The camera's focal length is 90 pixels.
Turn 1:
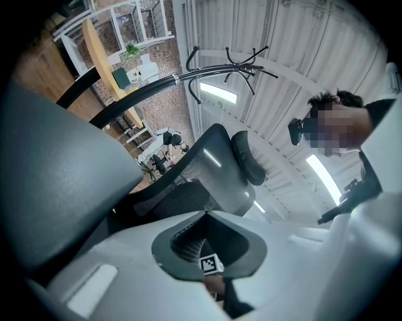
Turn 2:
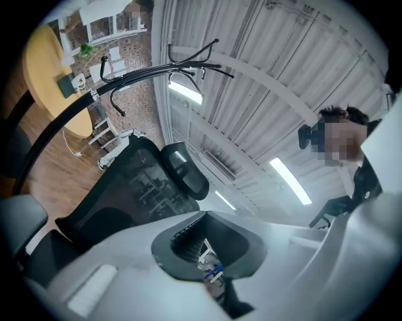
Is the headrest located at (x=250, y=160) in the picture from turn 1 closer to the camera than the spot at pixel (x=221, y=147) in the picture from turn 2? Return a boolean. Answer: True
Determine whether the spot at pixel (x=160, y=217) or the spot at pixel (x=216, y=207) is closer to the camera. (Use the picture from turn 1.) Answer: The spot at pixel (x=160, y=217).
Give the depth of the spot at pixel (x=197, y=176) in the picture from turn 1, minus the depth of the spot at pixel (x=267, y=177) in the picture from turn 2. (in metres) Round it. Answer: -1.78 m.
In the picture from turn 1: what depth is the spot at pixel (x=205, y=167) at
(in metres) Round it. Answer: 0.37 m.
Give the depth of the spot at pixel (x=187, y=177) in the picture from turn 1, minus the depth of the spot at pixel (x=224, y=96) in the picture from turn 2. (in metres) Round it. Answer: -1.42 m.
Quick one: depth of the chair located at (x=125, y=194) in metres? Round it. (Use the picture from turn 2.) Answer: 0.28 m.
